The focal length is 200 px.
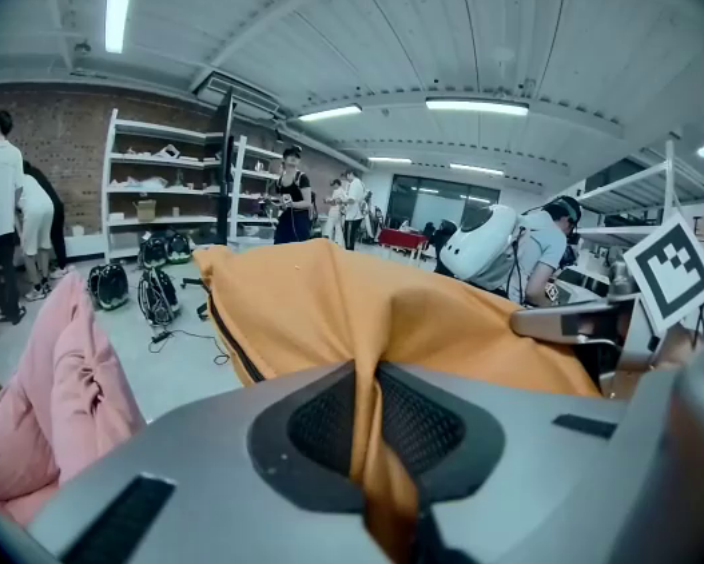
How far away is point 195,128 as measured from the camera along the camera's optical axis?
7.545 ft

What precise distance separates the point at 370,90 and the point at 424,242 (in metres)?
2.751

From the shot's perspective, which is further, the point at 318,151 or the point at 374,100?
the point at 318,151

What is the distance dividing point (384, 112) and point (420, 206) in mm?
2742

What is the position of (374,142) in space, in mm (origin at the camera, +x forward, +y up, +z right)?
(4314, 3470, 539)

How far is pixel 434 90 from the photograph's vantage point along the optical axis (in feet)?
6.094

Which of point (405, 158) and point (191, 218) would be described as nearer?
point (191, 218)

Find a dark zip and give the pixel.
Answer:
(238, 348)

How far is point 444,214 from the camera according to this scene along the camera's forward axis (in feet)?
15.794

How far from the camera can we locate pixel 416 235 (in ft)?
11.852

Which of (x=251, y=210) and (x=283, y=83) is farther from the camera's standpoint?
(x=251, y=210)

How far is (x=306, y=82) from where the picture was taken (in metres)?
2.145

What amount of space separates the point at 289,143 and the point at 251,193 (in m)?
1.493

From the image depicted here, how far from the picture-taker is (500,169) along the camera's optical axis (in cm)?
350.8

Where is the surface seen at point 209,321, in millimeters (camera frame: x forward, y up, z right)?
(1452, -335, -1152)

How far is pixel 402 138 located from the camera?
3.761 meters

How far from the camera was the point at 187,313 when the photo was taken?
4.793 ft

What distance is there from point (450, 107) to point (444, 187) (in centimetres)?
318.9
